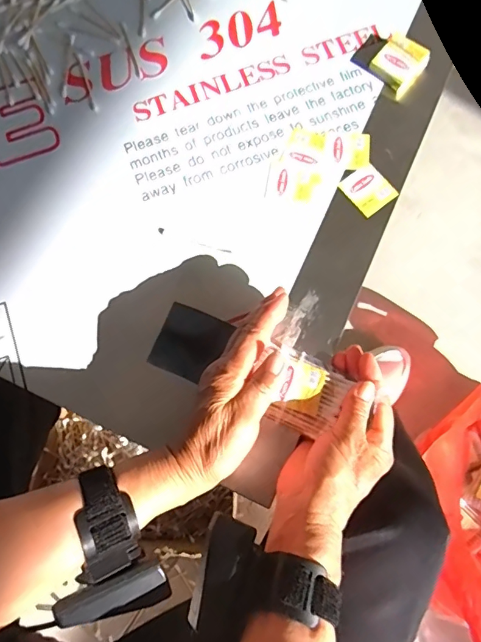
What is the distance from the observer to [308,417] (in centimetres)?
36.6

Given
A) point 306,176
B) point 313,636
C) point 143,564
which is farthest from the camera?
point 306,176

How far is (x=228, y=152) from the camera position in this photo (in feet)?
1.45

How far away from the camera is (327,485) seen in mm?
316

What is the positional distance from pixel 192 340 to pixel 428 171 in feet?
2.48

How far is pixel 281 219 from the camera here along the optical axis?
0.42 m

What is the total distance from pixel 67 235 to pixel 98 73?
6.87 inches

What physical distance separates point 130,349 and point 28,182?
20.4 cm

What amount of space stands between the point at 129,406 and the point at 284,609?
0.19 metres

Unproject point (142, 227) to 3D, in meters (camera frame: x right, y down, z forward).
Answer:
(-0.092, -0.088, 0.421)

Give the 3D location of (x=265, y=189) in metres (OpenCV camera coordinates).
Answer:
(0.023, -0.124, 0.429)

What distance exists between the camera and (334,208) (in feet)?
1.40

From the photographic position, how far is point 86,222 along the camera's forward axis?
432mm

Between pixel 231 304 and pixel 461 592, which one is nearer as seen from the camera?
pixel 231 304

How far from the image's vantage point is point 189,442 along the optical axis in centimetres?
30.8

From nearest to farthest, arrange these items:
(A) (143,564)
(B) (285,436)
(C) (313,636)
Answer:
(C) (313,636), (A) (143,564), (B) (285,436)

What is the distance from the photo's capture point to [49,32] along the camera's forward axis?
0.47 metres

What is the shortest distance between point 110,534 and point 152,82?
0.42 m

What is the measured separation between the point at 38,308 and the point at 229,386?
212mm

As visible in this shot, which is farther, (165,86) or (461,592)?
(461,592)

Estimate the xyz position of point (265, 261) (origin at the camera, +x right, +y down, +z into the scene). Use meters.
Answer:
(0.023, -0.054, 0.412)

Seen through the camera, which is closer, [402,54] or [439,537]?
[439,537]

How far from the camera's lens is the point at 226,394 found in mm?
308
